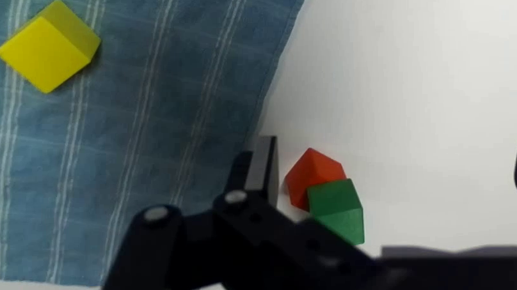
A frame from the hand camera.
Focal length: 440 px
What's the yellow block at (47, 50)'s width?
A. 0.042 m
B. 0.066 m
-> B. 0.066 m
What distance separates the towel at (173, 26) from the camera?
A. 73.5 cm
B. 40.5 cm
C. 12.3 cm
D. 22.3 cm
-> B. 40.5 cm
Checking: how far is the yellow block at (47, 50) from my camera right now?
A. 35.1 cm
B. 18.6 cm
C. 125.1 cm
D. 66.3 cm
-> A. 35.1 cm
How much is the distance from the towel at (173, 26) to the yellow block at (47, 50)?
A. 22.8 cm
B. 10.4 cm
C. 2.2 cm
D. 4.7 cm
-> B. 10.4 cm
